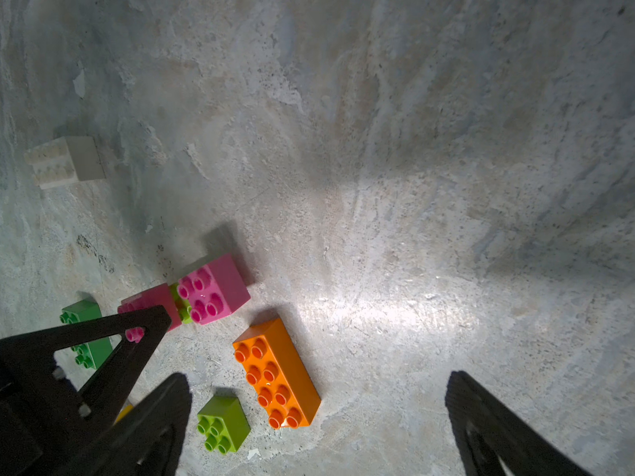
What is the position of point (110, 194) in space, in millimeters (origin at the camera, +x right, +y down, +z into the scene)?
(-178, -35, 227)

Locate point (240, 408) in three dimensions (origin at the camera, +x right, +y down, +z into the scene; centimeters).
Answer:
(-6.6, 13.5, 22.9)

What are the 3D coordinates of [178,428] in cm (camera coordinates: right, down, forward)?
(-4.9, 6.2, 9.4)

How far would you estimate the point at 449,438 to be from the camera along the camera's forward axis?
0.517 feet

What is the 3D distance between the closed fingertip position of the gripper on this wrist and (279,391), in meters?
0.09

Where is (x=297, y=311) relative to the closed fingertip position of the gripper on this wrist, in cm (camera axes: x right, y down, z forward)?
(-1.3, -0.4, 8.2)

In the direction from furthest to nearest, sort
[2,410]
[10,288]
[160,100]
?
1. [10,288]
2. [160,100]
3. [2,410]

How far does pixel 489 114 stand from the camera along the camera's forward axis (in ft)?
0.36

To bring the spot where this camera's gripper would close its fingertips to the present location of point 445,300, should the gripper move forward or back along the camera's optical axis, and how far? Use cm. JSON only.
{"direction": "forward", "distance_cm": 4.1}

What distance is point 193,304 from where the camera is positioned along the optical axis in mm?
171

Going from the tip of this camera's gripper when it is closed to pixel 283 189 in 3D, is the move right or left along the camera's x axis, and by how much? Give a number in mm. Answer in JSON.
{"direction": "left", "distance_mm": 19}

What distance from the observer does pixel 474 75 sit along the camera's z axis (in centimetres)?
10.9

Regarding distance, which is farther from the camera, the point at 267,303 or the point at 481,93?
the point at 267,303

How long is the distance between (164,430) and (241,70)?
16.1 cm

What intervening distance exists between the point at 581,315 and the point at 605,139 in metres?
0.07

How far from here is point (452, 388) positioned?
3.91 inches

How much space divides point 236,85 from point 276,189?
2.39 inches

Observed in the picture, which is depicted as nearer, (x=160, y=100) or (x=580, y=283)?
(x=580, y=283)

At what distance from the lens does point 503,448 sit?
0.07 metres

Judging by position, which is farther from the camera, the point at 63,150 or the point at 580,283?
the point at 63,150

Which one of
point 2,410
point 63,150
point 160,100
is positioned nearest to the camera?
point 2,410

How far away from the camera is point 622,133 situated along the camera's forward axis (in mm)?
97

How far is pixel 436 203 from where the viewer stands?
12.7cm

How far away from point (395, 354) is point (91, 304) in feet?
1.02

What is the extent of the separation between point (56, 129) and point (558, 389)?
1.288 feet

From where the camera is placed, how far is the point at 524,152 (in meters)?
0.11

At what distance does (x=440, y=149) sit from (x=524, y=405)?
0.409 ft
